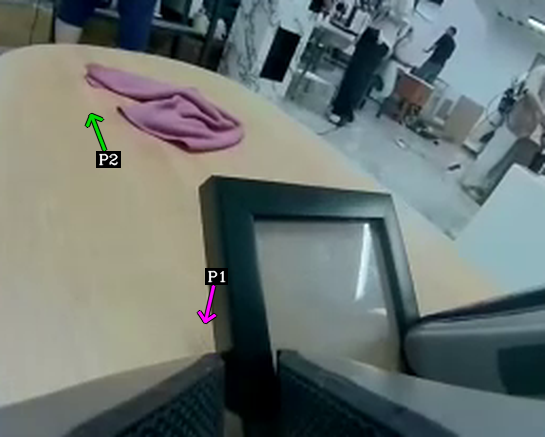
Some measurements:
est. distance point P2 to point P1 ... 25.9 centimetres.
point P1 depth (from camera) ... 16.8 centimetres.
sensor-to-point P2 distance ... 29.4 centimetres.
